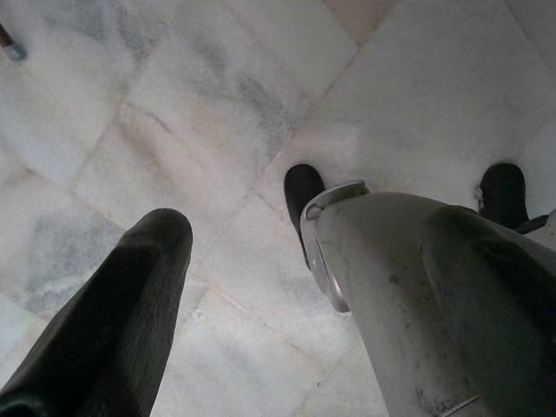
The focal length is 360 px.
Depth of the pale tiled floor seen at (174, 104) from the viewer? Use centimetres. Return JSON.

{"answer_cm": 57.7}

Straight-line distance, the pale tiled floor seen at (174, 104) to the surface at (505, 188)? Use centimetres. Return JSON.

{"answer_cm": 54.4}

Tell me how far into the scene the surface at (260, 297) sits, measured from the camera. Use centimetres. Return JSON.

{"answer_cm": 61.6}

I need to know if the surface at (505, 188) is closer than 30 centimetres to the camera. Return JSON.

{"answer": false}

The surface at (71, 149) is how far from the camera? Use centimetres. Return JSON.

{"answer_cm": 59.4}

is the camera less than 30 centimetres away from the surface at (522, 64)
Return JSON.

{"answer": false}

What depth would a depth sensor at the camera report for the surface at (87, 214)? Use centimetres. Return JSON.

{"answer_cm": 60.8}

